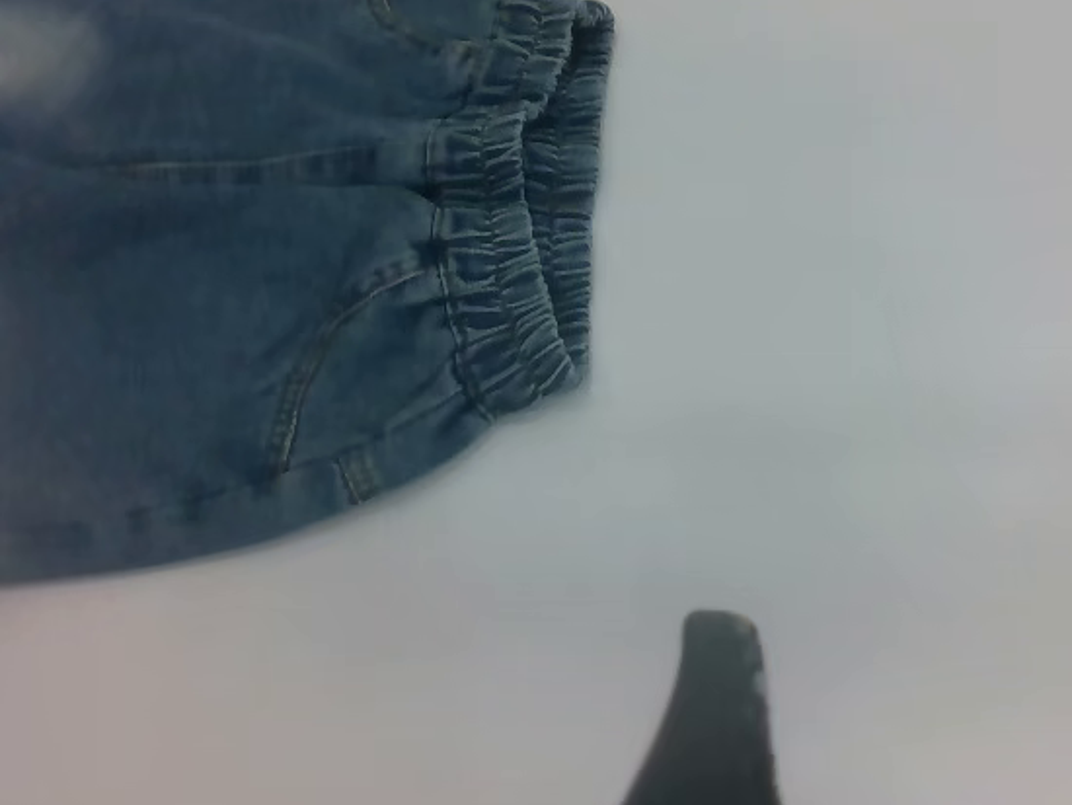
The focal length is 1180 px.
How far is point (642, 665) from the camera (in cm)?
43.5
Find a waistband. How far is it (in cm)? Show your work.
Pixel: (513, 160)
Opposite edges: (434, 195), (592, 207)
Span in the image = sqrt((592 - 434)**2 + (207 - 195)**2) = 158 px
Actual span ~ 7.1 cm
Depth = focal length * actual span / span in the image = 1180 * 7.1 / 158 = 53.0 cm
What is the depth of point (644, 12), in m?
0.616
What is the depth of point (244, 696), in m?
0.442
